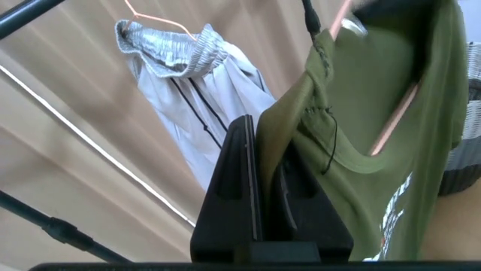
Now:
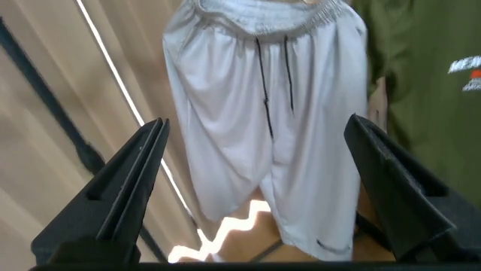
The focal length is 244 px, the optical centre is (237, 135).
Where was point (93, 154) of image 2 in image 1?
[61, 224]
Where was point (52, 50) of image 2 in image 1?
[1, 129]
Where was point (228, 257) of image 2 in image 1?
hidden
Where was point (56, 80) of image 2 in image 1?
[17, 154]
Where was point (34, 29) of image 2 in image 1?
out of view
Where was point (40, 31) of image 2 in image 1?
out of view
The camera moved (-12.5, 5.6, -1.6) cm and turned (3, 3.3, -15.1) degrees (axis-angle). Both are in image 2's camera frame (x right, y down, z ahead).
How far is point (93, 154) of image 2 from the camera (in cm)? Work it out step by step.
Match in image 1: (61, 224)
Lens distortion: small
With the camera's turn undone = (61, 224) rotated by (-3, -3.3, 15.1) degrees = (15, 189)
Disparity in x = 15 - 93 = -78 px
Pixels from centre = 15 - 237 = -222 px
Depth = (focal length × move right - pixels from centre × move ahead) / disparity = (244 × (-12.5) - (-222) × (-1.6)) / (-78) = (-3050 - 355.2) / (-78) = -3405.2 / (-78) = 43.7 cm
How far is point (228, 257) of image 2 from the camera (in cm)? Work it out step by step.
Match in image 1: hidden, so can't triangulate
Depth by eye ≈ 100.5 cm
